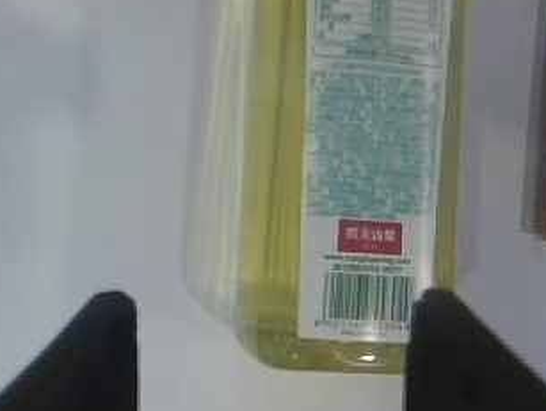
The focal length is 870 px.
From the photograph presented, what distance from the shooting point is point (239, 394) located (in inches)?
11.63

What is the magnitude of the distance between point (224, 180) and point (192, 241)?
0.074 ft

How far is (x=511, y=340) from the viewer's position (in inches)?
12.42

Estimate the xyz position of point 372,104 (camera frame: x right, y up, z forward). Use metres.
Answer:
(0.027, 0.028, 0.239)

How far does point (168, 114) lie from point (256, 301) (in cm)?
7.5

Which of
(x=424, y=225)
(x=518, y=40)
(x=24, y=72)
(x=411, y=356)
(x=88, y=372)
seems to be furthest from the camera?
(x=518, y=40)

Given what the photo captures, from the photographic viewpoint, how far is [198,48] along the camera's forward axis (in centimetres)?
29.0

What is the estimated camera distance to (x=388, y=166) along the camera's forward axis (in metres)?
0.240

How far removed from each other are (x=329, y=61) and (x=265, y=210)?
0.046 m

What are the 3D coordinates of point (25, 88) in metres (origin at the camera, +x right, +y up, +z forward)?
(-0.080, 0.038, 0.279)

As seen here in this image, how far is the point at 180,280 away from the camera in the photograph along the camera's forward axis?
11.43 inches

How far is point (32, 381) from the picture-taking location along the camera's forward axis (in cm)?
9.4

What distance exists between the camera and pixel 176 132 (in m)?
0.289

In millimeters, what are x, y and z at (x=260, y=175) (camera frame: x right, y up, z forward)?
(-4, 9, 250)

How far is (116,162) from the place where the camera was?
0.935 ft

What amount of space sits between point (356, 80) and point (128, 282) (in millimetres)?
104

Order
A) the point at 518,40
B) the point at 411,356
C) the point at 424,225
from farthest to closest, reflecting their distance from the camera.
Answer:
the point at 518,40 > the point at 424,225 > the point at 411,356

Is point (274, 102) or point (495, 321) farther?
point (495, 321)

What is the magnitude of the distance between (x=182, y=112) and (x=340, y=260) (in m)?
0.084

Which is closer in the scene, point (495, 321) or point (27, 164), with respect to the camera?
point (27, 164)

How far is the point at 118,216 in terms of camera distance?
11.25 inches

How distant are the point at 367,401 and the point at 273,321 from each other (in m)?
0.077

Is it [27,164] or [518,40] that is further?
[518,40]
